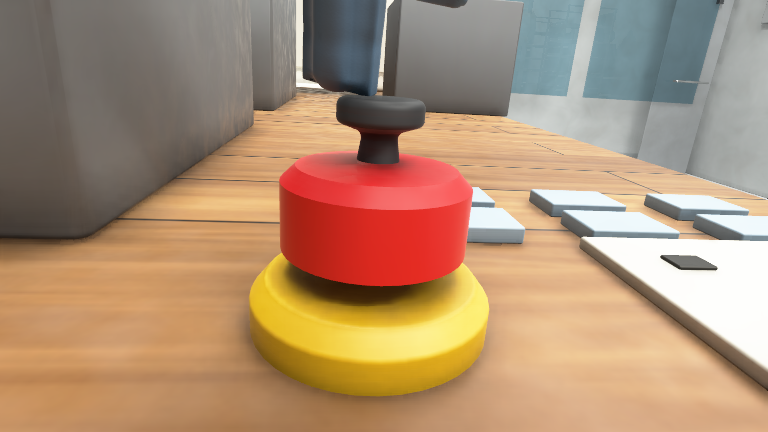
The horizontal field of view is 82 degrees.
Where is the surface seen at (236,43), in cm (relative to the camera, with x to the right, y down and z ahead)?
(-23.7, -27.7, 70.5)

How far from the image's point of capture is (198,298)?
9.31 inches

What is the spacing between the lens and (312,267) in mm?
181

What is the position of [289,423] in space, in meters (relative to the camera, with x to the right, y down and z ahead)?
(-0.034, 0.075, 0.158)

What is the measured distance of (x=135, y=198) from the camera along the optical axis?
1.200 ft

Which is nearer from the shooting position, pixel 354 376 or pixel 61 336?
pixel 354 376

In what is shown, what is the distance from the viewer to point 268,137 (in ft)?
2.461

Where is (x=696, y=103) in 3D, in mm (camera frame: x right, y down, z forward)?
(3800, -1368, 5340)

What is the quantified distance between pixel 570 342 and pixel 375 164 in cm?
13.1

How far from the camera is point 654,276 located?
276 millimetres

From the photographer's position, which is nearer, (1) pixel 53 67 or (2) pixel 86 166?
(1) pixel 53 67

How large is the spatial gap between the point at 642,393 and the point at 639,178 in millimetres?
512

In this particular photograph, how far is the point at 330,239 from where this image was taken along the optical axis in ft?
0.565

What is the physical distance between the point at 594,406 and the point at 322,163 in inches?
5.99

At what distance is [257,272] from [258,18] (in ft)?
3.211

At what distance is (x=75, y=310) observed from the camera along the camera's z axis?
0.218m

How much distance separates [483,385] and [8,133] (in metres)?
0.310

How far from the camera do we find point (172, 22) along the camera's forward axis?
0.435 metres

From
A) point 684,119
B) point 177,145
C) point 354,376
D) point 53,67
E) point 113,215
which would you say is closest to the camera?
point 354,376

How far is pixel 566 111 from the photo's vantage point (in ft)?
18.262

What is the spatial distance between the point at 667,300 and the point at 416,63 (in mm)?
1215

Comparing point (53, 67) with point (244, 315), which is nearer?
point (244, 315)

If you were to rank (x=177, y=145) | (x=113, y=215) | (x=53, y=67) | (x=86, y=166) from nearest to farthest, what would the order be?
1. (x=53, y=67)
2. (x=86, y=166)
3. (x=113, y=215)
4. (x=177, y=145)
